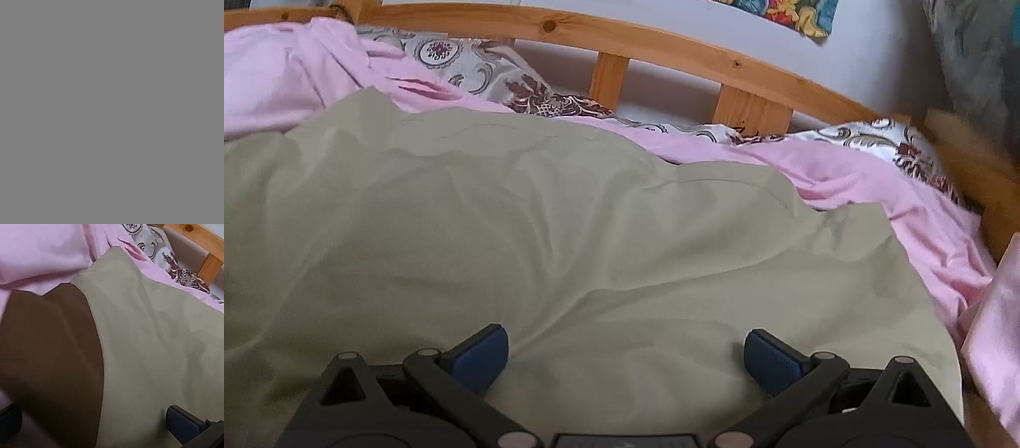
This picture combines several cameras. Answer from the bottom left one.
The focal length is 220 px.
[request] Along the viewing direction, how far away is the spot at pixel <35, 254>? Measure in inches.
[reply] Close to 6.9 in.
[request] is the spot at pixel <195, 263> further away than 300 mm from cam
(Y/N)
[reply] Y
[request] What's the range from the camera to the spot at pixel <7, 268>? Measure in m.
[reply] Close to 0.154 m.
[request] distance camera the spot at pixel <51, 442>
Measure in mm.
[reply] Estimated at 120 mm.
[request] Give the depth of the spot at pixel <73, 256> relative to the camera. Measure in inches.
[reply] It's 9.1 in away.
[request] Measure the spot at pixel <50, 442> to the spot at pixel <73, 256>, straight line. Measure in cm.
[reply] Approximately 18.7 cm.
